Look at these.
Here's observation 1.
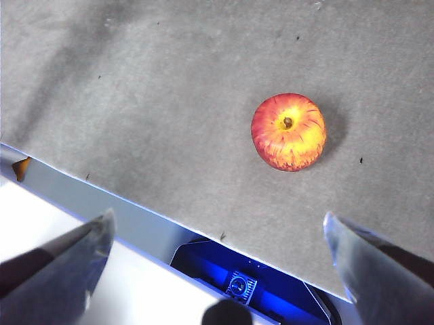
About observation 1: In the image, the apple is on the right.
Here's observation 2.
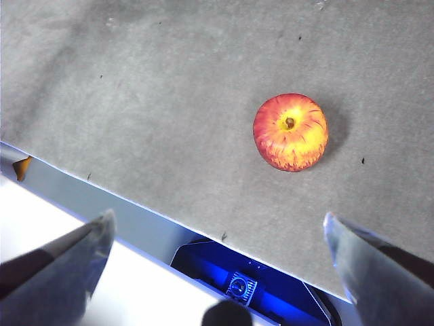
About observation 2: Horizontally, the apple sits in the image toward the right.
